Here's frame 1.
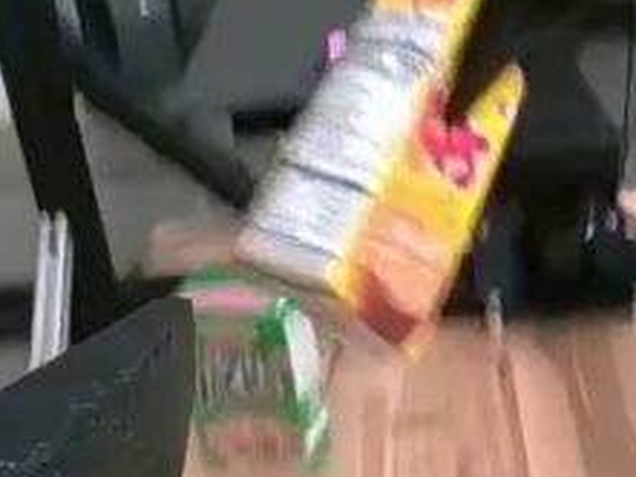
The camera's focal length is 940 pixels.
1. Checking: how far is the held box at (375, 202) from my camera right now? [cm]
approximately 30.4cm
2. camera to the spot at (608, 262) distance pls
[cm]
approximately 70.4cm
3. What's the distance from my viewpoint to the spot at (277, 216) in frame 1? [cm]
approximately 30.5cm
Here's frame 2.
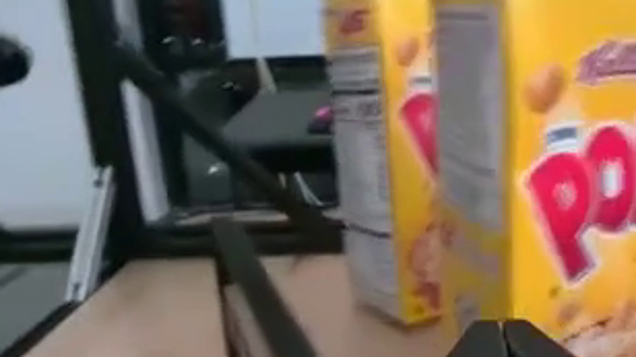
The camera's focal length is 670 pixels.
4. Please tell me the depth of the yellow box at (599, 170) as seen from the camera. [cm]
approximately 15.1cm
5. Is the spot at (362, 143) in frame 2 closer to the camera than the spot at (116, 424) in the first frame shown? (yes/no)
no
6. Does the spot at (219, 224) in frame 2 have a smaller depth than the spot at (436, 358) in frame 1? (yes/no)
yes
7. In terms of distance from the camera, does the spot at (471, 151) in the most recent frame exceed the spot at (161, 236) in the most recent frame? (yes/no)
no
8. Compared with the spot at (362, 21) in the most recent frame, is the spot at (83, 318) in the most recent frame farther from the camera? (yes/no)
yes
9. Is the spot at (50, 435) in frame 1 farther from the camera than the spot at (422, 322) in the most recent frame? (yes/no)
no
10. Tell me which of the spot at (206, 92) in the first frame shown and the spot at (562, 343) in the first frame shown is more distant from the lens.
the spot at (206, 92) in the first frame shown
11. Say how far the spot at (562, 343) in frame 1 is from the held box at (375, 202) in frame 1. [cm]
approximately 40.7cm
